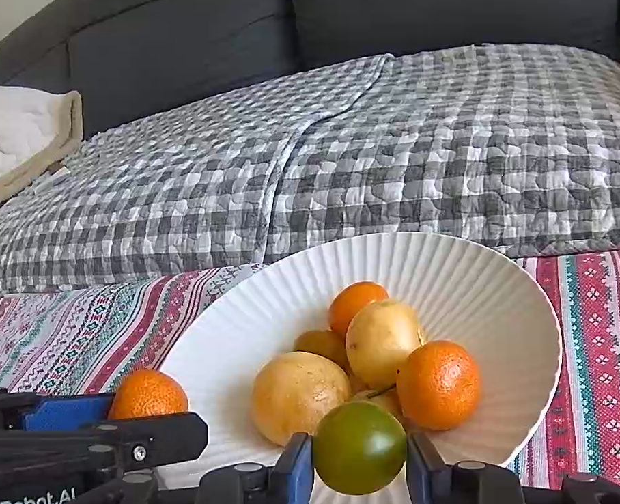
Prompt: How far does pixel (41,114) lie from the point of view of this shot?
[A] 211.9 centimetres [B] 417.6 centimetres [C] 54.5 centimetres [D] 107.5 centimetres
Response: [D] 107.5 centimetres

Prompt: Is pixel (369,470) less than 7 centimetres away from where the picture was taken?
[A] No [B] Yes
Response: [A] No

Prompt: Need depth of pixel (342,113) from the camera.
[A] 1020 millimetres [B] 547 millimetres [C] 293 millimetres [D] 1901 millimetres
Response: [B] 547 millimetres

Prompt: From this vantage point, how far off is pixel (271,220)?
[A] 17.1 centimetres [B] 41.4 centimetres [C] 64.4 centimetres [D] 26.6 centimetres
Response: [B] 41.4 centimetres

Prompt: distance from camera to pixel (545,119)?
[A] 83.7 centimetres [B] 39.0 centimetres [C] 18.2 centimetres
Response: [B] 39.0 centimetres

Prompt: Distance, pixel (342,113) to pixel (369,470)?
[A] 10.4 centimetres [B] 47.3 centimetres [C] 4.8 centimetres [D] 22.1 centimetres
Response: [B] 47.3 centimetres

